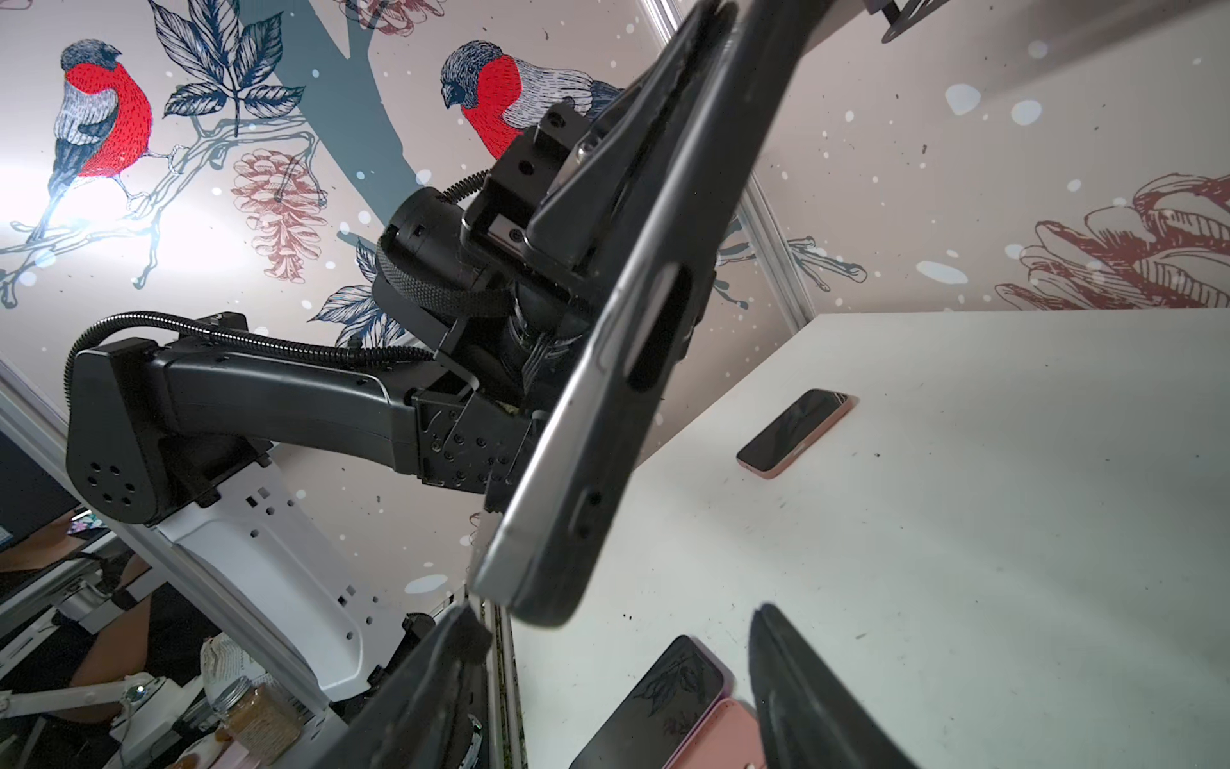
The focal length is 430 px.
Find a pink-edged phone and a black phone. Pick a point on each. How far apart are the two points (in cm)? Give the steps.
Pink-edged phone: at (822, 407), depth ≈ 55.9 cm
Black phone: at (681, 687), depth ≈ 36.3 cm
Offset in the image plane ≈ 29.8 cm
Depth offset = 55.9 − 36.3 = 19.6 cm
Total distance = √(offset in the image plane² + depth offset²) = √(29.8² + 19.6²) = 35.7 cm
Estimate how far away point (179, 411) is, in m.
0.270
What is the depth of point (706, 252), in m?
0.062
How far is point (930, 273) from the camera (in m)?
0.601
